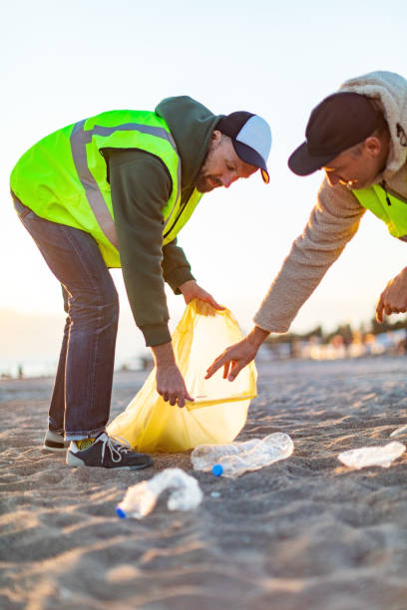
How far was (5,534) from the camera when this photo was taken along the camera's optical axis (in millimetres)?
1475

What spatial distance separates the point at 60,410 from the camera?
2.66m

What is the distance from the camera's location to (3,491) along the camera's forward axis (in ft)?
6.25

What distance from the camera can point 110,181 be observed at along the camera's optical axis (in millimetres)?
2078

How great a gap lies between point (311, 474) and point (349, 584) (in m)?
0.81

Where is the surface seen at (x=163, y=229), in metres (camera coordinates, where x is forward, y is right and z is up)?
(2.12, -0.15, 0.29)

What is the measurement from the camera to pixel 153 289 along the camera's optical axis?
81.4 inches

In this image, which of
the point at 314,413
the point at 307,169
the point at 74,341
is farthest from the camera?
the point at 314,413

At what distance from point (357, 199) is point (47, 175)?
120 cm

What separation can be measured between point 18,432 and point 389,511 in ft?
8.54

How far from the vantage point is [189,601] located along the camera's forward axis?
108cm

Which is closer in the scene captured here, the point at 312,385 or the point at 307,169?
the point at 307,169

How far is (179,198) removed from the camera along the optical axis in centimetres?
223

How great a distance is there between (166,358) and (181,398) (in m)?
0.16

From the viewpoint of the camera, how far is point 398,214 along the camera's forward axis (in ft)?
6.79

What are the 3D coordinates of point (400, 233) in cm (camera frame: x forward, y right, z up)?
(217, 76, 28)

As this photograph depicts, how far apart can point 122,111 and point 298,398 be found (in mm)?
3402

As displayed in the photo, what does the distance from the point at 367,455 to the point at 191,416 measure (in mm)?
859

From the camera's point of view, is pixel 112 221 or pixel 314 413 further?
pixel 314 413

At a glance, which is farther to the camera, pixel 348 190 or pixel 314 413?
pixel 314 413

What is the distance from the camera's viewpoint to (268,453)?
7.16ft

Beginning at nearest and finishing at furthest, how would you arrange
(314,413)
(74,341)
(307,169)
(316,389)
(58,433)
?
1. (307,169)
2. (74,341)
3. (58,433)
4. (314,413)
5. (316,389)

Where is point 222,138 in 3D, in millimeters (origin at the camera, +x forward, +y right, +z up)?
(2164, 75, 646)
